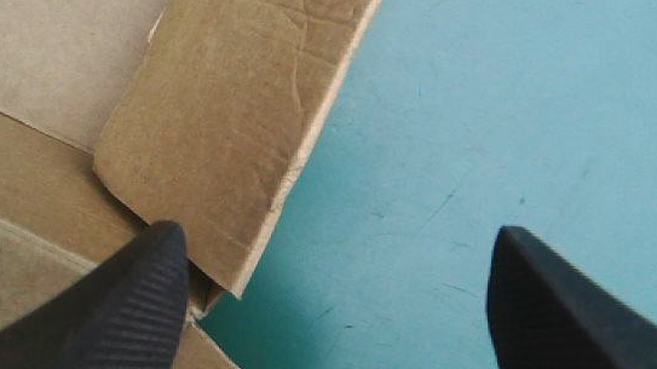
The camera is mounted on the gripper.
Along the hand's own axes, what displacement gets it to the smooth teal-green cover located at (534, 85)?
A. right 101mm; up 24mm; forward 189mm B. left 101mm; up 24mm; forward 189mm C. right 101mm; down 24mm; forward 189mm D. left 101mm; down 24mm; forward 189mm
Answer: C
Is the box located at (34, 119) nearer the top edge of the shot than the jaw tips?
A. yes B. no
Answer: A
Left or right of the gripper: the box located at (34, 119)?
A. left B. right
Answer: A
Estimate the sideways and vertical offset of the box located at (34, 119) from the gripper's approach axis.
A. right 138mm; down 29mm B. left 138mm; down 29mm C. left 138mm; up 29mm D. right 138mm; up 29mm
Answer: B
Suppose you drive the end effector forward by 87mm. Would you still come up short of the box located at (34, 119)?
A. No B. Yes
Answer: B
